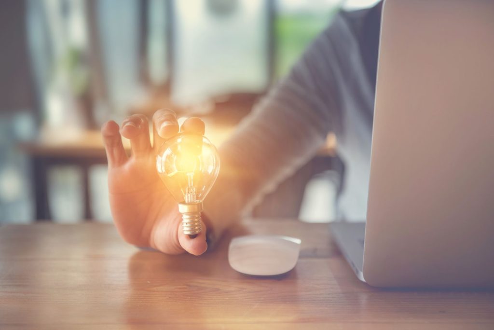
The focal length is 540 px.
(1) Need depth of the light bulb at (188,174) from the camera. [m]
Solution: Around 0.390 metres.
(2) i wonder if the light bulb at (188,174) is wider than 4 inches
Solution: No.
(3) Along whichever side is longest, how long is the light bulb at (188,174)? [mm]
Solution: Best guess, 74 millimetres.
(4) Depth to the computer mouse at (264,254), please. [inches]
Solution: Estimated at 17.7 inches.
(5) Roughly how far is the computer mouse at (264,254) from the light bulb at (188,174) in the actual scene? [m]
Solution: I get 0.105 metres.
